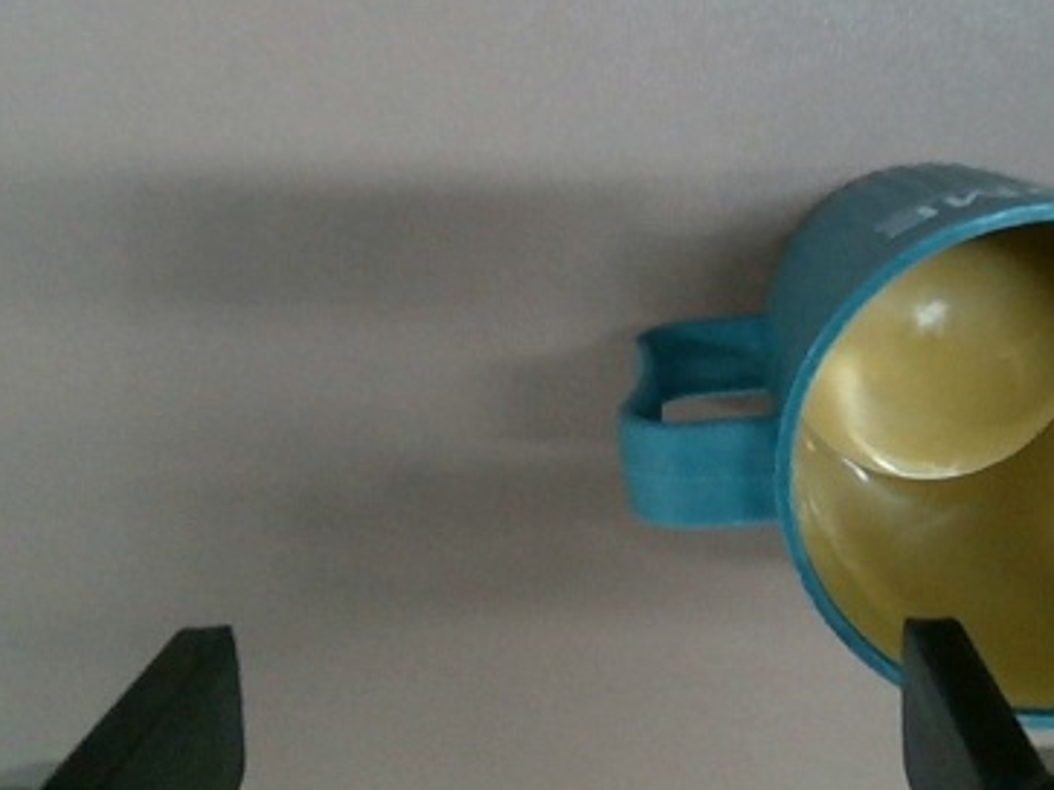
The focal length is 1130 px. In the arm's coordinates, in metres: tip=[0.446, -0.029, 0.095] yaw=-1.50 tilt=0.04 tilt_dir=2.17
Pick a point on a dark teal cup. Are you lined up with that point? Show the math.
Dark teal cup: at (1043, 463)
Where the gripper would land: (611, 431)
Gap right in the picture ≈ 0.096 m
Gap up in the picture ≈ -0.003 m
Picture right, in the arm's axes = (cos(yaw), sin(yaw)) = (cos(-1.50), sin(-1.50)) = (0.071, -0.997)
Picture up, in the arm's axes = (-sin(yaw), cos(yaw)) = (0.997, 0.071)
Move = gap right × picture right + gap up × picture up = 0.096 × (0.071, -0.997) + (-0.003) × (0.997, 0.071) = (0.004, -0.096) m
Goal = tip + move = (0.446, -0.029) + (0.004, -0.096) = (0.450, -0.125) m
Distance to move = √(0.004² + (-0.096)²) = 0.096 m
Lined up (within 0.02 m)? 0.096 ≥ 0.02, so no
